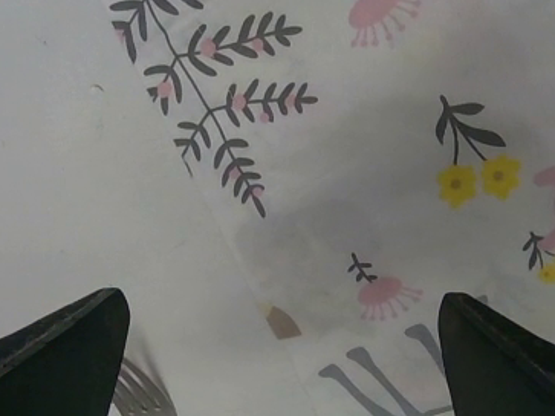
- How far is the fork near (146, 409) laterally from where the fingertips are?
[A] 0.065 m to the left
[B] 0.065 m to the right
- A
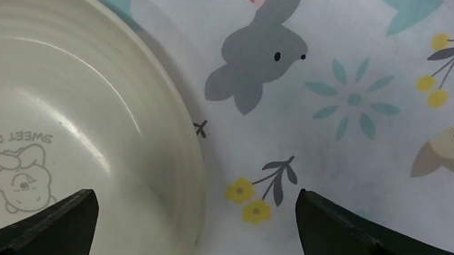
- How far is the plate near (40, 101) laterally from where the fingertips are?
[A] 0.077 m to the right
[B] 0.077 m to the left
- B
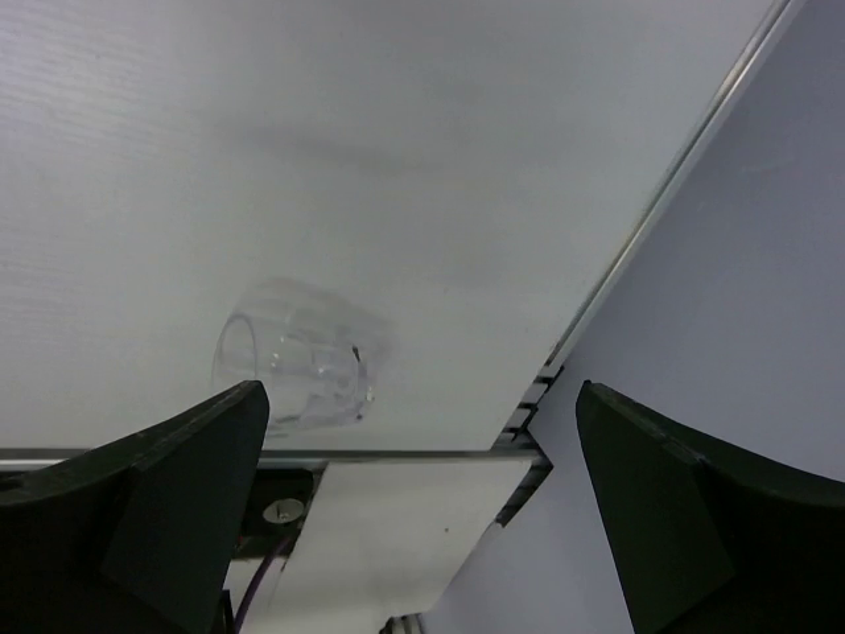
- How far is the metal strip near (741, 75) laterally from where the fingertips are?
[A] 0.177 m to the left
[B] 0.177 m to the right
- B
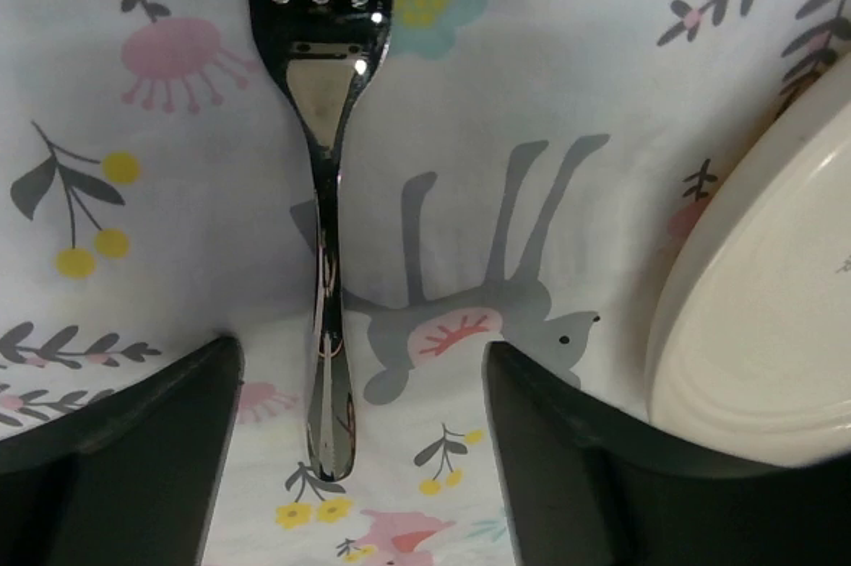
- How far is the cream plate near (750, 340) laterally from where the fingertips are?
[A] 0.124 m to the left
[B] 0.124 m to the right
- B
